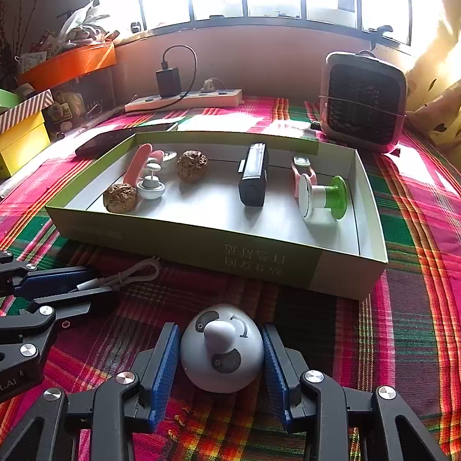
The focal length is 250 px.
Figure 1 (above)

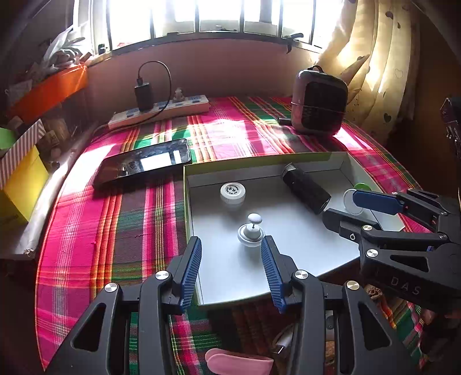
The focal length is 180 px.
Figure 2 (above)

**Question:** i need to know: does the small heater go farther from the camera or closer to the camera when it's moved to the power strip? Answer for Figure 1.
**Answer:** farther

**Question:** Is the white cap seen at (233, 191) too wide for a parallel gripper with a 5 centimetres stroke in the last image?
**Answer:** nope

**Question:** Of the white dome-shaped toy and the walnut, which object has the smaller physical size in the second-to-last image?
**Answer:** the walnut

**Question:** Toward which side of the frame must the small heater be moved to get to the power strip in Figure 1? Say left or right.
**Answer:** left

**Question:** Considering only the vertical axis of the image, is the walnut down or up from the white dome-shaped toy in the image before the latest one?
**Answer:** up

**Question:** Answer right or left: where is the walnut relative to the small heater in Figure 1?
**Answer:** left

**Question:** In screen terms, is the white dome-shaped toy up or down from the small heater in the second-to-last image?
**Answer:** down

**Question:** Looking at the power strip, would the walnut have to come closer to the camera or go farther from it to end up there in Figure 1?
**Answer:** farther

